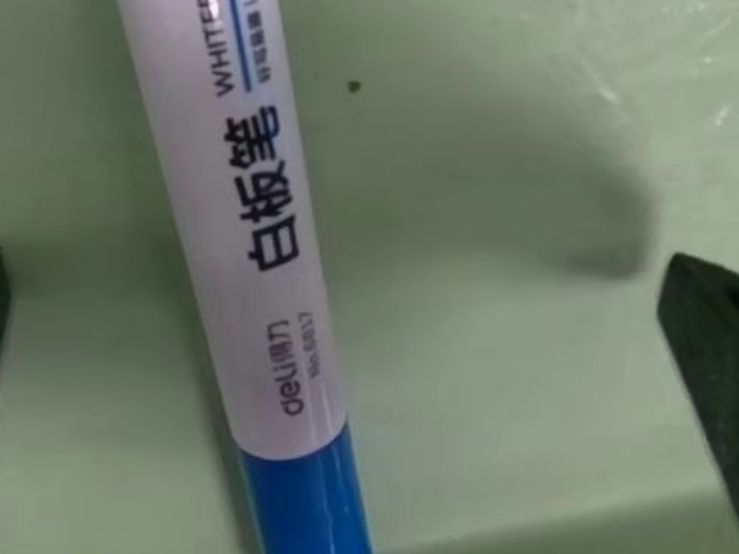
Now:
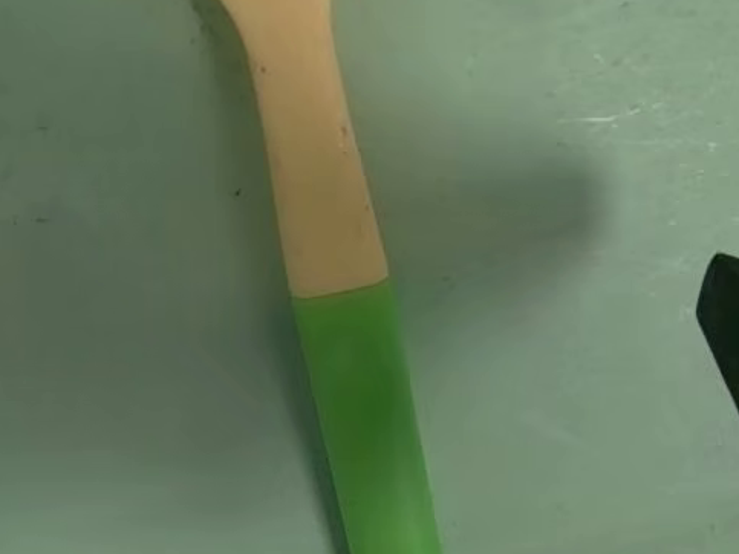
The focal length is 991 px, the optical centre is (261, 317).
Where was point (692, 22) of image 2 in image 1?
out of view
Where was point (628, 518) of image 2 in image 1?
out of view
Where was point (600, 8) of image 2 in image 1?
out of view
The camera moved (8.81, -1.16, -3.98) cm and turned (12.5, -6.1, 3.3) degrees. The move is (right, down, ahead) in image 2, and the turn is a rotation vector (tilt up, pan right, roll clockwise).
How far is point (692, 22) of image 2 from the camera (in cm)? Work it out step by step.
Match in image 1: out of view, so can't triangulate
Depth by eye ≈ 13.9 cm
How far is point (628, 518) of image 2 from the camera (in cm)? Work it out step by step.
Match in image 1: out of view, so can't triangulate
Depth by eye ≈ 16.8 cm
